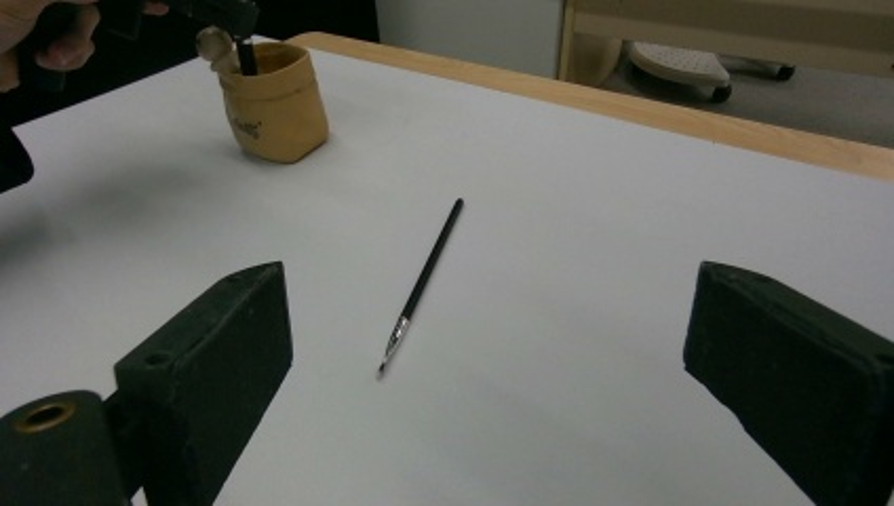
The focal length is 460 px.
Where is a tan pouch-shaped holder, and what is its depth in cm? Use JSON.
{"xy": [270, 100], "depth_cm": 35.1}
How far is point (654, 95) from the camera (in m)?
1.744
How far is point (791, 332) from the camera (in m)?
0.070
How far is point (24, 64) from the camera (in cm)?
29.8
